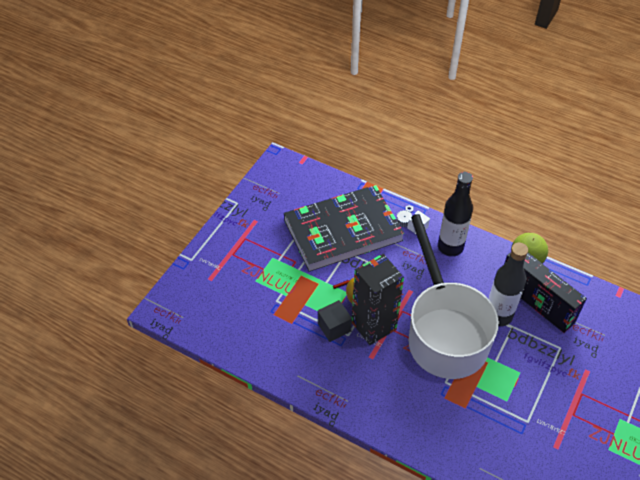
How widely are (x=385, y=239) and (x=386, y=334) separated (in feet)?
0.760

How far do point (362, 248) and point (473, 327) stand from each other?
0.974ft

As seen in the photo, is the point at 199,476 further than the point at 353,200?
Yes

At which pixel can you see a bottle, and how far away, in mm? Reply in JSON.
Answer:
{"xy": [509, 285], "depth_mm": 1613}

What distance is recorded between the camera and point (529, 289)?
5.658ft

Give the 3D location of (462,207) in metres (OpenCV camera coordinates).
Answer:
(0.295, -0.067, 1.713)

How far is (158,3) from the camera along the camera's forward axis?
3492mm

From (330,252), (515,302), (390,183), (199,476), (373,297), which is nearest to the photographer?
(373,297)

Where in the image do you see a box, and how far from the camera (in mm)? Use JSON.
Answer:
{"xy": [550, 294], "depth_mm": 1678}

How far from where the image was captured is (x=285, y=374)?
5.441ft

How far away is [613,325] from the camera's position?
172.9 cm

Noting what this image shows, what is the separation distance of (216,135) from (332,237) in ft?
4.306

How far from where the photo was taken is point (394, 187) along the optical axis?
2.872 metres

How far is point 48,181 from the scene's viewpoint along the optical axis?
9.471 feet

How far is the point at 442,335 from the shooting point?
1709mm

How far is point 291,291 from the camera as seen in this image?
1.779 m

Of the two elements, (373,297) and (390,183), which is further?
(390,183)

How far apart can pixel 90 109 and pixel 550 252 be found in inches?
68.70

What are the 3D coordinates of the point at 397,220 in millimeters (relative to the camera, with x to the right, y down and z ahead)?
(176, -44, 1882)
